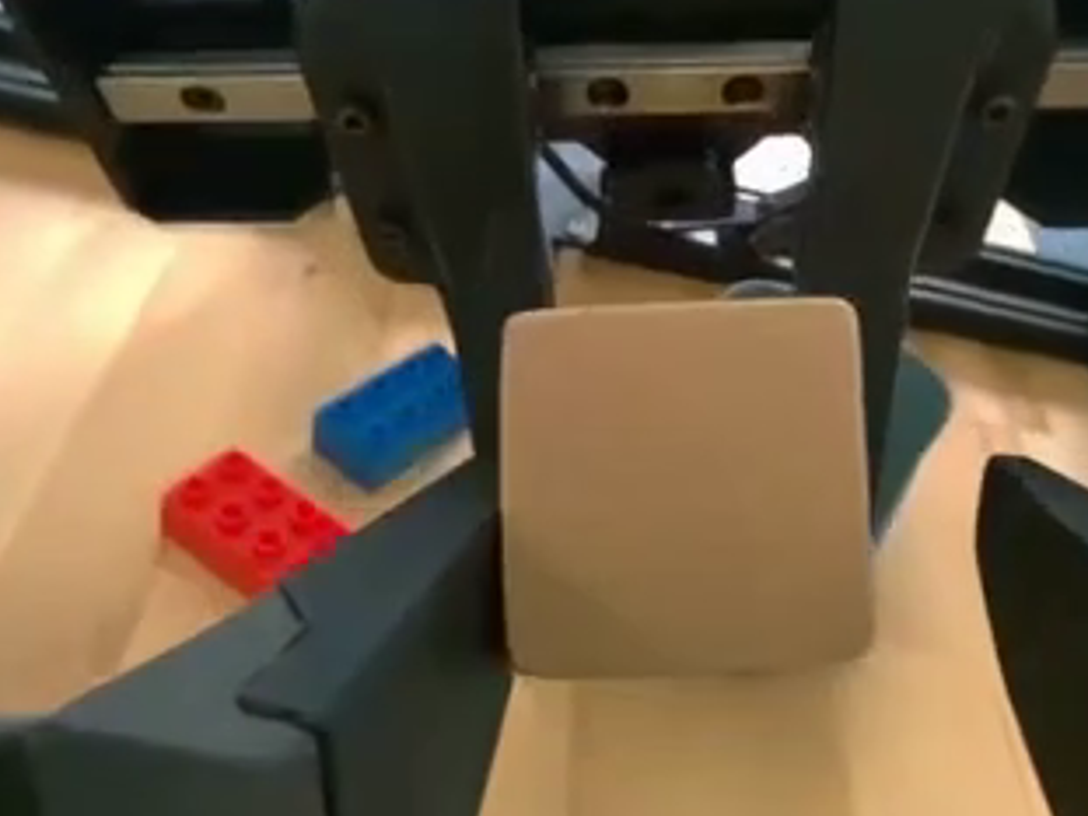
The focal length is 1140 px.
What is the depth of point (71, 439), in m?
0.401
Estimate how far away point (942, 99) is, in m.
0.149
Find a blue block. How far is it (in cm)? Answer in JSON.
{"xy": [383, 425], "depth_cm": 42.3}
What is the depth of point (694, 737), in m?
0.377
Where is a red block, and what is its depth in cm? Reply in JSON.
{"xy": [250, 527], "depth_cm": 37.1}
